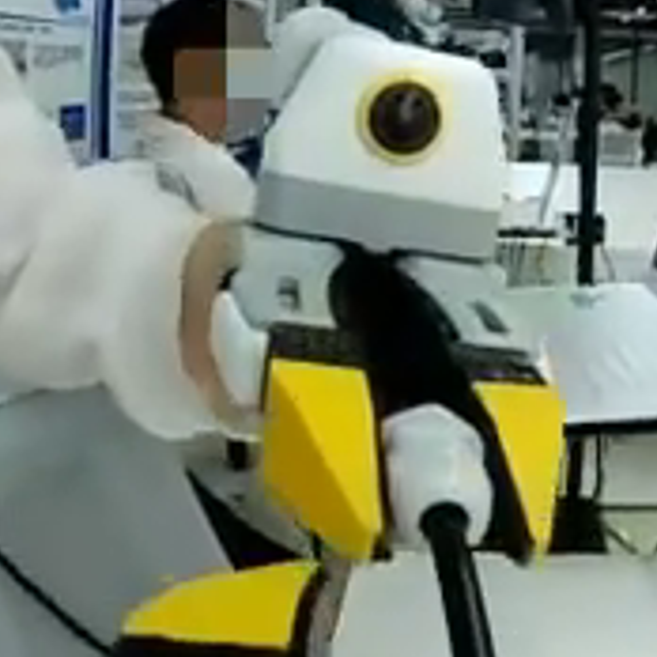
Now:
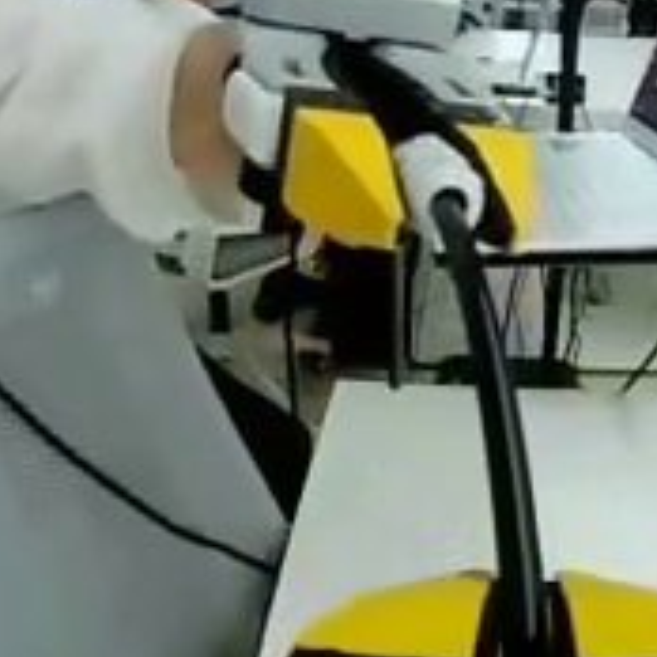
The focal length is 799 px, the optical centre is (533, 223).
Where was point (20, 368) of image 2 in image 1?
[35, 555]
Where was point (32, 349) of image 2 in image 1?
[47, 536]
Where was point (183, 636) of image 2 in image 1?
out of view
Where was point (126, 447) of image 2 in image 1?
hidden
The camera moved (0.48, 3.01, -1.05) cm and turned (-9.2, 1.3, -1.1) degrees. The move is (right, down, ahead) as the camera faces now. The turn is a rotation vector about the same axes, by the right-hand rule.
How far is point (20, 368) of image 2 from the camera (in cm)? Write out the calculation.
In image 1: (35, 555)
Lens distortion: too large to triangulate
Estimated depth ≈ 30.2 cm
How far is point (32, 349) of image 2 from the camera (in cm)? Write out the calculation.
In image 1: (47, 536)
Lens distortion: too large to triangulate
Estimated depth ≈ 31.2 cm
